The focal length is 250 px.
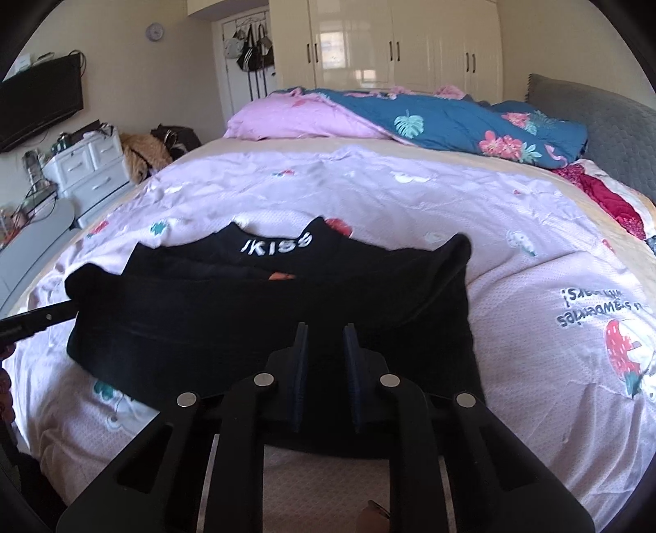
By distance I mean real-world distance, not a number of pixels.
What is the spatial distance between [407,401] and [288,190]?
455mm

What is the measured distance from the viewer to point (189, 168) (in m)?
0.594

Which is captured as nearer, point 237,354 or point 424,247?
point 237,354

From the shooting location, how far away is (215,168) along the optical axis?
582 mm

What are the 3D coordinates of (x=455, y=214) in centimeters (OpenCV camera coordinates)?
(21.2, -9.0, 36.6)

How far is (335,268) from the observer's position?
27.3cm

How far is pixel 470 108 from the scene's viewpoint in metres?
0.683

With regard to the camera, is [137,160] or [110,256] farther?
[137,160]

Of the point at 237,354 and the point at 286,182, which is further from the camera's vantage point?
the point at 286,182

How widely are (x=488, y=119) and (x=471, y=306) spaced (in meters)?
0.872

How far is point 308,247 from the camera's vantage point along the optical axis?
0.306 metres

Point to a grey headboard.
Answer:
[607,123]

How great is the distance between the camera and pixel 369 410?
0.214ft

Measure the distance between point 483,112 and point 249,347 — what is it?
1.043m

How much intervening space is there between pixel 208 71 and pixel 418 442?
11.992 feet

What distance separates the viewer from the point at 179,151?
170.1 centimetres

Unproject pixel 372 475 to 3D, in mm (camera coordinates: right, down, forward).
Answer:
(30, 130, 117)

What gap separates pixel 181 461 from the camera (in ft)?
0.133
